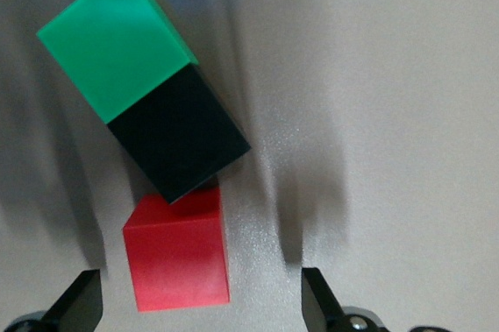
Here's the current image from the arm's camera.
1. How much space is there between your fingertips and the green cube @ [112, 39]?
The gap between the jaw tips and the green cube @ [112, 39] is about 11.4 centimetres.
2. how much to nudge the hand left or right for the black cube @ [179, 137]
Lining my fingers up with the black cube @ [179, 137] takes a sideways move of 0.4 centimetres left.
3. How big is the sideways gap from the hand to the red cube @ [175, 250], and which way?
Measured left/right from the fingertips, the red cube @ [175, 250] sits 0.6 centimetres left.
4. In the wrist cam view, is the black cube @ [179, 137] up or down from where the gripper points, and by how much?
Measured in the wrist cam image, the black cube @ [179, 137]'s vertical distance from the end effector's aim line is 7.0 centimetres up.
